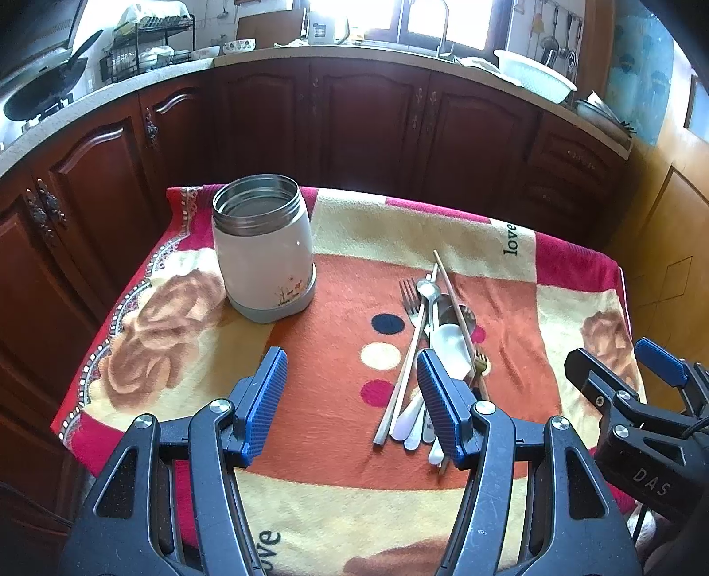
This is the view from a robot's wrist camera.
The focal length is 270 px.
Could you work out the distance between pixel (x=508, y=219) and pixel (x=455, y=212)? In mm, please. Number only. 854
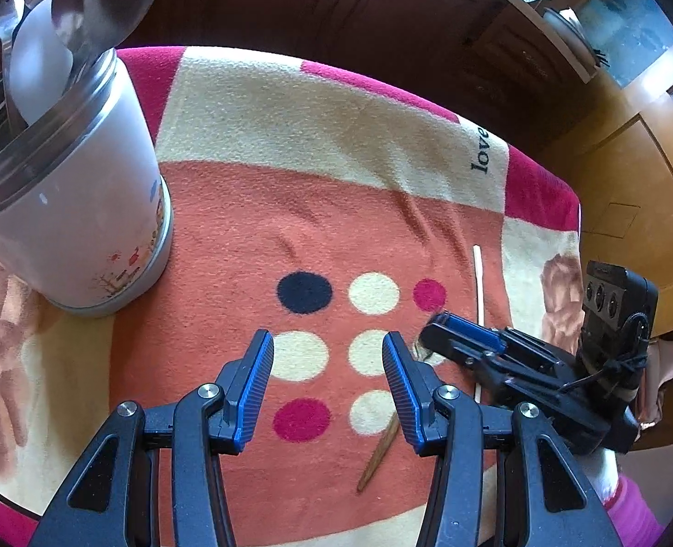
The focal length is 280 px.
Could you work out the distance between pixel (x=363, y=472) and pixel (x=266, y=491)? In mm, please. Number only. 65
